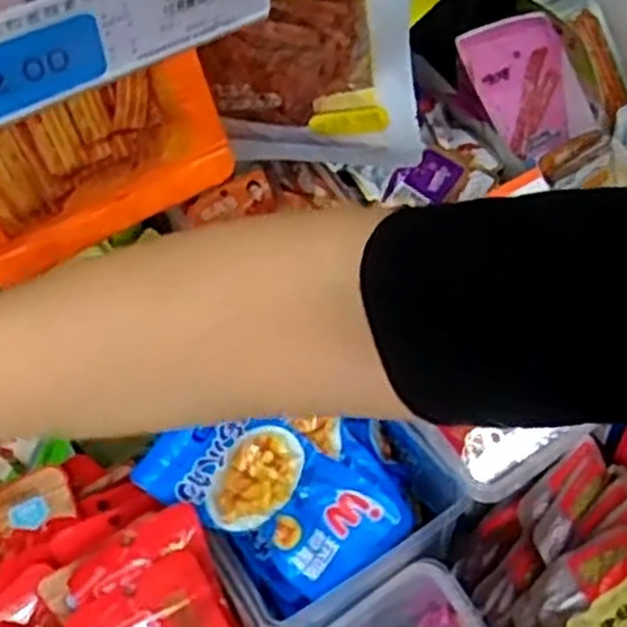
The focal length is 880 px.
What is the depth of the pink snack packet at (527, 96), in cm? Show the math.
Edge pixels: (493, 22), (557, 149)
True span ≈ 12.4 cm
Apparent span = sqrt((557 - 493)^2 + (149 - 22)^2) = 142 px
Depth = focal length * true span / apparent span = 880 * 12.4 / 142 = 76.8 cm
